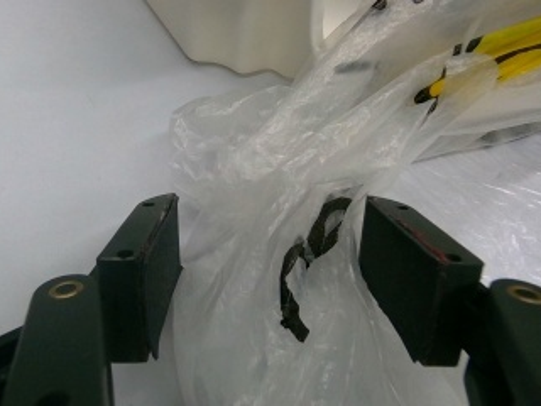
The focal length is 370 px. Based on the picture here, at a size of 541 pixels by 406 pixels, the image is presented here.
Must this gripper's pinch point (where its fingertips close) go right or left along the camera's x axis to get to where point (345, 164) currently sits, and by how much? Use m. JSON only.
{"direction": "right", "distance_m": 0.021}

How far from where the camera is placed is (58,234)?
0.339 ft

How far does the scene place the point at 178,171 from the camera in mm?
106

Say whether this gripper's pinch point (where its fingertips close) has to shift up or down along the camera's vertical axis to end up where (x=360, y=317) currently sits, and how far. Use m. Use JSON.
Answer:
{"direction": "down", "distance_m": 0.020}

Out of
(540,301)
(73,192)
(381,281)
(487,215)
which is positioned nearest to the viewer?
(540,301)

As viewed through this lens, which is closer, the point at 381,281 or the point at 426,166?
the point at 381,281

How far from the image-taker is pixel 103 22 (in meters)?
0.16

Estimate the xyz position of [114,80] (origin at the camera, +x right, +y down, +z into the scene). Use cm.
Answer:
(-6.2, -4.9, 14.0)

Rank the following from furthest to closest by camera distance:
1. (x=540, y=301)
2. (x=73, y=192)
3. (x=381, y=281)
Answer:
(x=73, y=192) > (x=381, y=281) > (x=540, y=301)

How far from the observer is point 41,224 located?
10.4 centimetres

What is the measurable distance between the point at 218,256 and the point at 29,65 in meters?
0.12

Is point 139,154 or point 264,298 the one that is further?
point 139,154

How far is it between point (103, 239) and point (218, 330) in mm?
47

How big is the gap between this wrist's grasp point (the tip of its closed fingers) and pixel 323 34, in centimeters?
6.7

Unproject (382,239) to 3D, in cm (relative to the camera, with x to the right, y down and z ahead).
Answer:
(2.5, 0.8, 8.6)

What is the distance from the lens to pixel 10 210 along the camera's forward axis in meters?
0.10

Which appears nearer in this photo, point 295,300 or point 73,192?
point 295,300

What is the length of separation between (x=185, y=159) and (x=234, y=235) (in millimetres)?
29

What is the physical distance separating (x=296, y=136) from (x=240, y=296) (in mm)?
44

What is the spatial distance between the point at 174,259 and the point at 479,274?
61 millimetres

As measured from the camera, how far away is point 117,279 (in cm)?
6.1

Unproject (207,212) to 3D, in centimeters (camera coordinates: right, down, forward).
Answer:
(-1.7, 0.2, 9.6)

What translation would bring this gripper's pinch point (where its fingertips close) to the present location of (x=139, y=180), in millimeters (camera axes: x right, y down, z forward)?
(-42, -15, 5)

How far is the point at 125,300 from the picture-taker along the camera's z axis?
2.45 inches

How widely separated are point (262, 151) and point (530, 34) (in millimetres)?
93

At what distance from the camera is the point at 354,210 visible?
0.335ft

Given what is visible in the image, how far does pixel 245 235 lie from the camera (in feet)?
0.30
